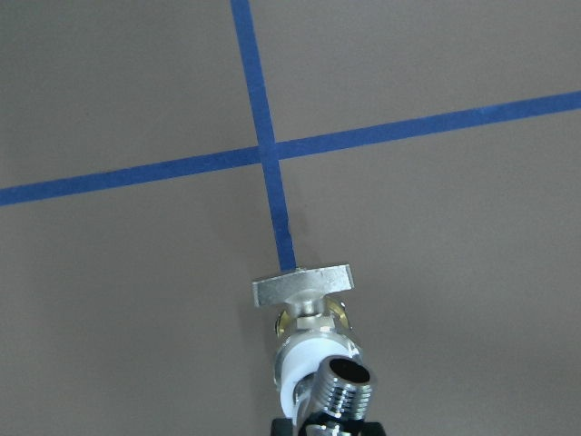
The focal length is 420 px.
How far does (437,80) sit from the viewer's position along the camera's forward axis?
234 mm

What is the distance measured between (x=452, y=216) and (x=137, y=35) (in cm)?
20.8

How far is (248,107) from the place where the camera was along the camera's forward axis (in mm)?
239

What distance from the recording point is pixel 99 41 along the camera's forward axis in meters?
0.233

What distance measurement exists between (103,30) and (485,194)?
23.7 cm

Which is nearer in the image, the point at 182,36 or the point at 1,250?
the point at 182,36

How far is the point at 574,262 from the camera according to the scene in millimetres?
252

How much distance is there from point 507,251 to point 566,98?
0.092 meters

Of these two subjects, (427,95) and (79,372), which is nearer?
(427,95)

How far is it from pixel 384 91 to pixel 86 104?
0.557 ft

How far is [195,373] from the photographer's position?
0.269 metres

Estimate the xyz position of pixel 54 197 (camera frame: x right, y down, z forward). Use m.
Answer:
(-0.141, -0.011, 0.250)

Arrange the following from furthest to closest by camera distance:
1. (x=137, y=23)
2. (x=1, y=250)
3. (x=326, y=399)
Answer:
1. (x=1, y=250)
2. (x=137, y=23)
3. (x=326, y=399)

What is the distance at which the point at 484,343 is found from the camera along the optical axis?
262mm

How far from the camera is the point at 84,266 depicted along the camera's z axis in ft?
0.843

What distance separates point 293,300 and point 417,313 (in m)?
0.098

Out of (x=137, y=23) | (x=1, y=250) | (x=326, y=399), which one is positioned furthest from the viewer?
(x=1, y=250)

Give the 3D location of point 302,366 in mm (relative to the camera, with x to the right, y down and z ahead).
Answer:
(5, 62, 174)

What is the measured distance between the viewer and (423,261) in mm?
253

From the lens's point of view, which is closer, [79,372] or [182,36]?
[182,36]

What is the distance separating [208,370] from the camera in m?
0.269

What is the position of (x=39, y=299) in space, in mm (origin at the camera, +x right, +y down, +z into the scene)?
(-157, 52, 261)

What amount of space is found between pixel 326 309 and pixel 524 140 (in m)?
0.150
